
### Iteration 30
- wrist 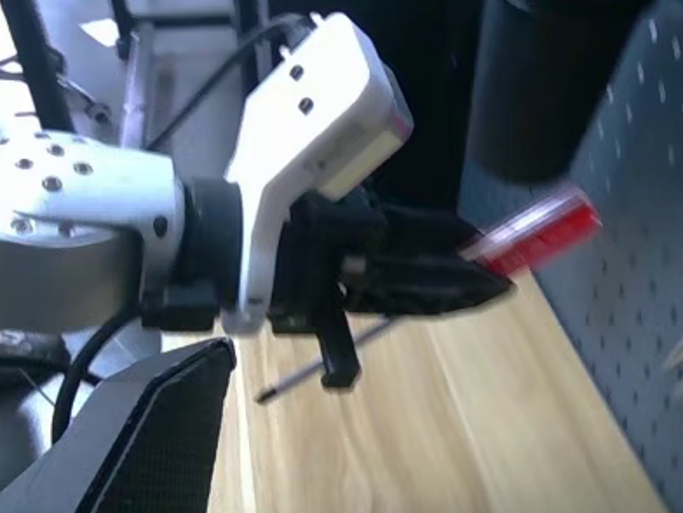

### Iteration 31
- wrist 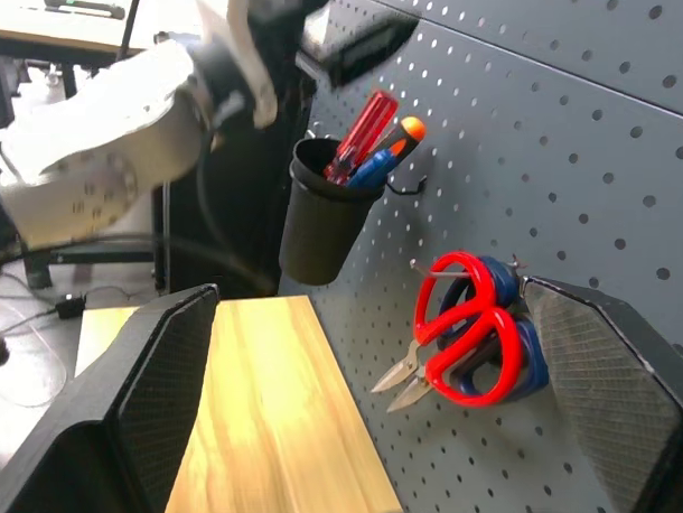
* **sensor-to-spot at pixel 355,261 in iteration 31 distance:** 0.50 meters
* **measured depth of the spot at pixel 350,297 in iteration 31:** 0.51 meters
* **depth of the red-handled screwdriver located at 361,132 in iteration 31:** 0.34 meters
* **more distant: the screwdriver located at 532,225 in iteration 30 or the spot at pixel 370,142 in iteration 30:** The screwdriver located at 532,225 in iteration 30
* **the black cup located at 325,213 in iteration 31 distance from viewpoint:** 0.34 meters
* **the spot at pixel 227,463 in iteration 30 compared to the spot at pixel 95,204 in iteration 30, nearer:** The spot at pixel 95,204 in iteration 30
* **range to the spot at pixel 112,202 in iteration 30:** 0.23 meters
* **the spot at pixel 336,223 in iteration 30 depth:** 0.26 meters
